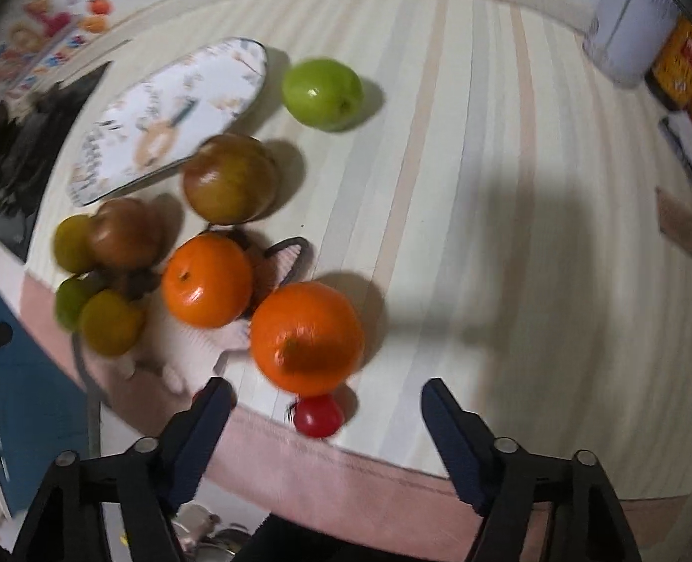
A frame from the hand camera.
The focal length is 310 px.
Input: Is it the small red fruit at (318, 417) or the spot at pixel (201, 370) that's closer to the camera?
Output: The small red fruit at (318, 417).
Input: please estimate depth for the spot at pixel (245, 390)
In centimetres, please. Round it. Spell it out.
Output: Twenty centimetres.
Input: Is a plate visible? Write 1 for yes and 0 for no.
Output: 1
